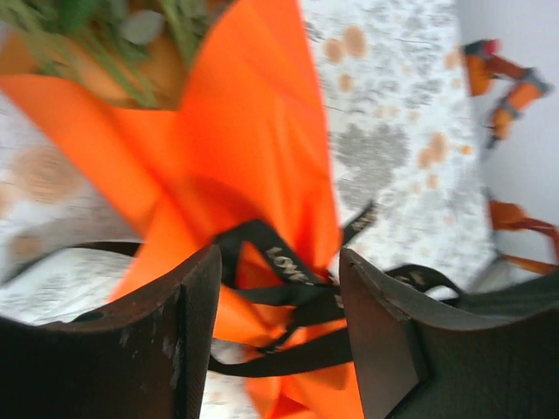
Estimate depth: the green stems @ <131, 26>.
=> It's about 0.242 meters away.
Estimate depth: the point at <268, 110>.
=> It's about 0.238 meters away.
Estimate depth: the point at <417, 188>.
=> It's about 0.501 meters away.
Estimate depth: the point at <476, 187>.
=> It's about 0.606 meters away.
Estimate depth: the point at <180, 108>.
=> It's about 0.256 meters away.
